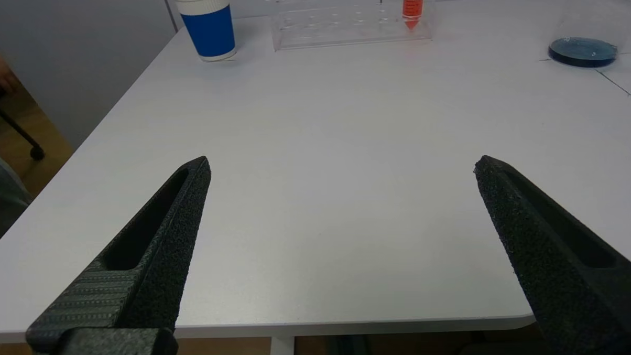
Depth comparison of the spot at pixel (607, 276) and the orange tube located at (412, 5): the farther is the orange tube located at (412, 5).
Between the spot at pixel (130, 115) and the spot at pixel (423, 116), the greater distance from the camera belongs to the spot at pixel (130, 115).
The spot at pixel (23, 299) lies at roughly 9.6 inches from the camera.
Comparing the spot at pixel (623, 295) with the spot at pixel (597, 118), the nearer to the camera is the spot at pixel (623, 295).
